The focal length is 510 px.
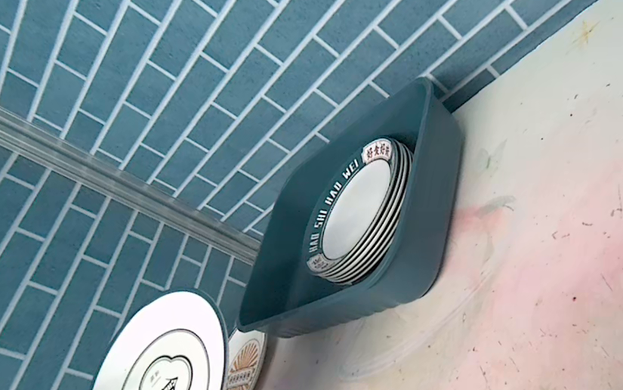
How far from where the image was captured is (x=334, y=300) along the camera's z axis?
518 millimetres

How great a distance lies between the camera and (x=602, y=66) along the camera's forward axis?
1.432ft

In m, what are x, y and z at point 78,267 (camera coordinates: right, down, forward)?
(-0.323, 0.107, 0.867)

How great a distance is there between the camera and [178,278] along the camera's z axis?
3.063ft

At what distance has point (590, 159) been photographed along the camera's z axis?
0.394m

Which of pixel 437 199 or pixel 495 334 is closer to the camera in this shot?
pixel 495 334

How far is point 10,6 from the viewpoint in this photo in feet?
2.438

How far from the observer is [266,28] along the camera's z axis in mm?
663

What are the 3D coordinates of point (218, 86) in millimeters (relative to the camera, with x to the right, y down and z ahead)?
(-108, -127, 752)

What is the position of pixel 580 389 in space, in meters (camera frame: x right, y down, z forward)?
(0.179, 0.122, 0.301)

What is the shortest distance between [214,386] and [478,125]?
372 millimetres

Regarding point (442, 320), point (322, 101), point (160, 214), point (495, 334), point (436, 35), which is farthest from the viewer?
point (160, 214)

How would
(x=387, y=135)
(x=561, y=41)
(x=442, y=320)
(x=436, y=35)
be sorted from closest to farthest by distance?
1. (x=442, y=320)
2. (x=561, y=41)
3. (x=436, y=35)
4. (x=387, y=135)

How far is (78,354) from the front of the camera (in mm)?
812

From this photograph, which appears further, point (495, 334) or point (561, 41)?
point (561, 41)

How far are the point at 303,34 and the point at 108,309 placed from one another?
48.9cm

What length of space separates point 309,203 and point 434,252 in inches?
13.23

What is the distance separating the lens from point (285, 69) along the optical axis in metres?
0.701

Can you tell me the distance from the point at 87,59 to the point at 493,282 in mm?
593

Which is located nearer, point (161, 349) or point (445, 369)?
point (445, 369)

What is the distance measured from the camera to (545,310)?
360 millimetres

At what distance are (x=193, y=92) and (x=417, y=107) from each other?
0.317 meters

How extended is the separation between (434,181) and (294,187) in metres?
0.317
